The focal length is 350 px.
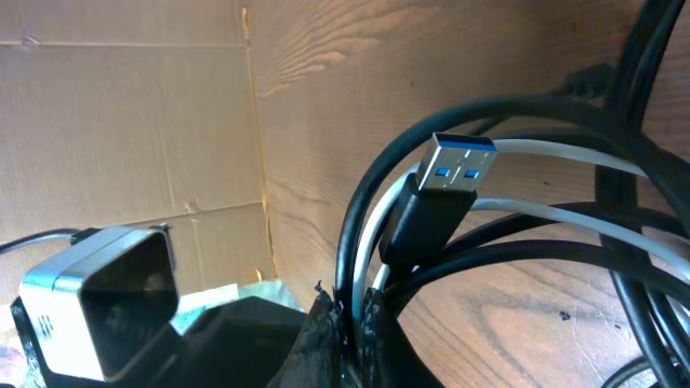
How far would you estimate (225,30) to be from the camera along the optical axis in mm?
818

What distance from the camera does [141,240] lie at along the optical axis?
134mm

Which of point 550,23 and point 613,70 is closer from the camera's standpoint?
point 613,70

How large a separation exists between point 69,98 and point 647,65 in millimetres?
909

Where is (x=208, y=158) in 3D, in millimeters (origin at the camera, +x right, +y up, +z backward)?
(-320, 81, -841)

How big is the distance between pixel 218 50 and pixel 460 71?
0.73m

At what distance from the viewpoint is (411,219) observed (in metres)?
0.10

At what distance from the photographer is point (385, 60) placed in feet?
1.06

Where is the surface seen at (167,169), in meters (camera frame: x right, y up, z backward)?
(-0.404, 0.053, -0.808)

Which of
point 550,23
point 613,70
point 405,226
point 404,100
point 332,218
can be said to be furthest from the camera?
point 332,218

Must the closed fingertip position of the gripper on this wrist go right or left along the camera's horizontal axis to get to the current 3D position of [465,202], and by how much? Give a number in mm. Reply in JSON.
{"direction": "right", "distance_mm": 35}

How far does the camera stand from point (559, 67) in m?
0.18

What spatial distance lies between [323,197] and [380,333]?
1.487 feet

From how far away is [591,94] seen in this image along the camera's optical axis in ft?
0.55

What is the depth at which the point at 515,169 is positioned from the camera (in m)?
0.21

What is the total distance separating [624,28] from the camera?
0.495ft

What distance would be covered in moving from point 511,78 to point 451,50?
0.189 ft

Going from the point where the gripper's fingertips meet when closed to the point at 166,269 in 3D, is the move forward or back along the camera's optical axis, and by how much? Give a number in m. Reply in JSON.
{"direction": "forward", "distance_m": 0.053}

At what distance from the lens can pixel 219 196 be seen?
2.837 feet

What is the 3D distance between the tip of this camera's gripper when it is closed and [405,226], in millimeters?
32

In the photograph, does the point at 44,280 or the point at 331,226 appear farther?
the point at 331,226

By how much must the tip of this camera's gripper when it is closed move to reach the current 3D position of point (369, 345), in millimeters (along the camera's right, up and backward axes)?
(6, 5, 26)

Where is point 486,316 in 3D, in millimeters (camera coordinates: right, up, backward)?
(105, -90, -253)

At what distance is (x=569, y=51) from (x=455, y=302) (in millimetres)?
194

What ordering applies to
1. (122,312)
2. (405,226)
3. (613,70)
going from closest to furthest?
(405,226)
(122,312)
(613,70)

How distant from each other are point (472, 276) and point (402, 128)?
138mm

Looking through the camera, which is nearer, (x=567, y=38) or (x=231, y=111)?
(x=567, y=38)
